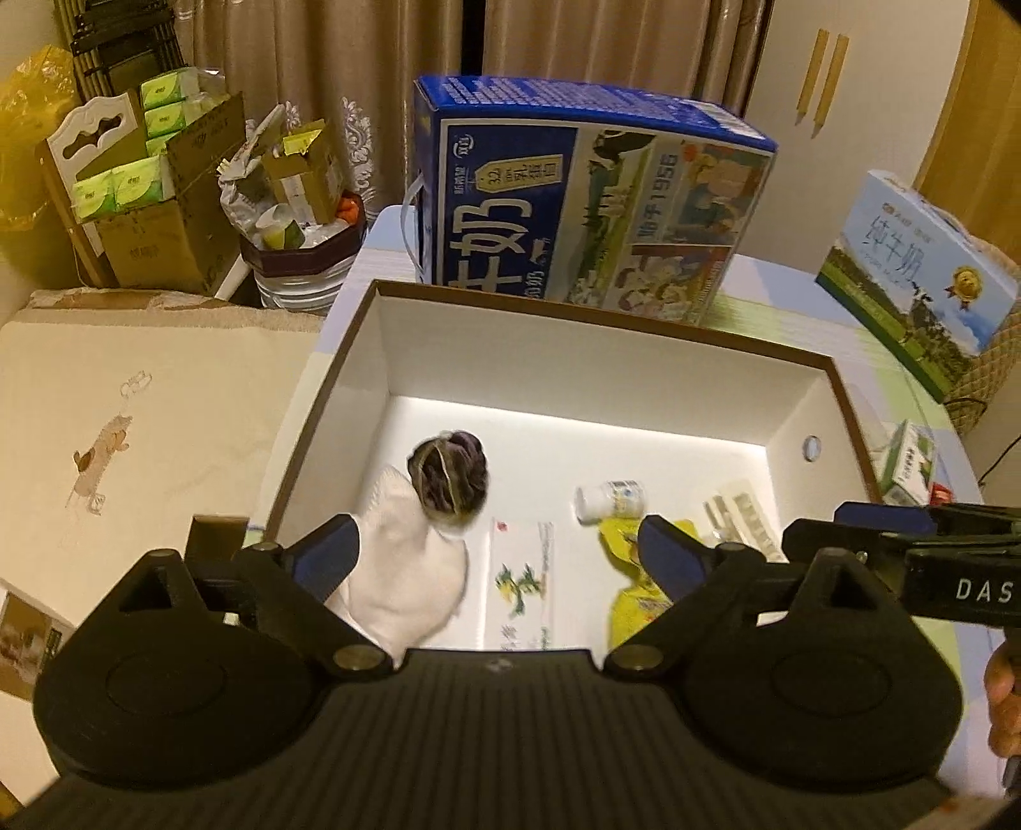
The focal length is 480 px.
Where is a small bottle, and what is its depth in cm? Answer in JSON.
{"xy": [611, 500], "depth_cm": 31.6}
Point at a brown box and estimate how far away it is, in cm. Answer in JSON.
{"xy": [306, 180], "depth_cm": 83.7}
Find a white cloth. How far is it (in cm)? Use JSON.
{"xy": [402, 592], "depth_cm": 25.5}
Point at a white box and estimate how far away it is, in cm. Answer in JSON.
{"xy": [568, 396], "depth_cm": 36.1}
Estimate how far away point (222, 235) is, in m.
0.927
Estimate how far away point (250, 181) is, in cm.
83.0
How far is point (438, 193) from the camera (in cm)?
28.1
